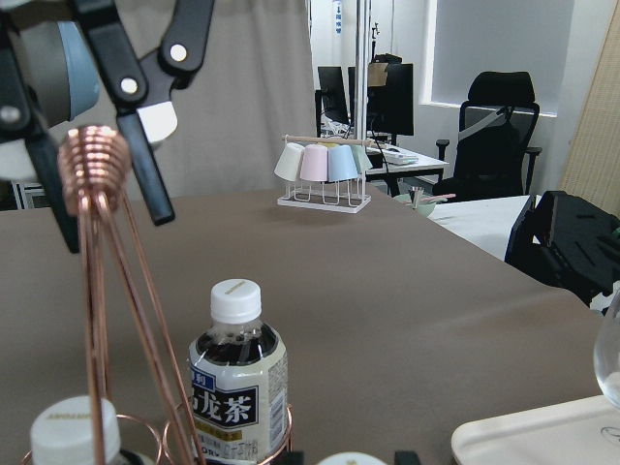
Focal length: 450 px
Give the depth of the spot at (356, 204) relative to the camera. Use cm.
119
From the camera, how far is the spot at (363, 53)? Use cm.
130
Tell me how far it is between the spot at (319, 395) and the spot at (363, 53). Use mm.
1077
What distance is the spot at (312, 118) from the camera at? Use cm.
196
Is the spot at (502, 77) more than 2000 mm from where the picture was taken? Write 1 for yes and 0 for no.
1
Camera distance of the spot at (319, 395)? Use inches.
20
